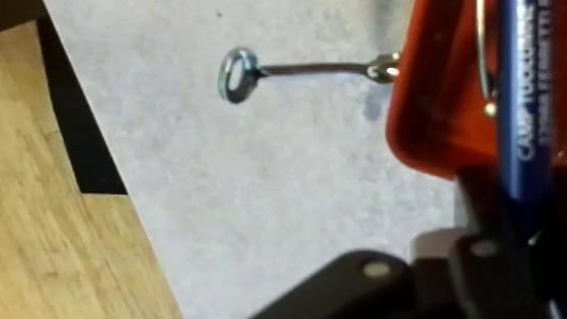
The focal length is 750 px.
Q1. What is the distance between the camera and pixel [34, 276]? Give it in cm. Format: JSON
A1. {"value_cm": 135.1}

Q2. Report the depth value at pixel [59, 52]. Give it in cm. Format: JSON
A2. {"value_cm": 100.4}

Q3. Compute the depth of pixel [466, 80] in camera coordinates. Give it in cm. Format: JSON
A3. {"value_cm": 18.7}

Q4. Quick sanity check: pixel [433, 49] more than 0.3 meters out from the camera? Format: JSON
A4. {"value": false}

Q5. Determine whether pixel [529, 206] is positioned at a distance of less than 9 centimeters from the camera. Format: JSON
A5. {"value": false}

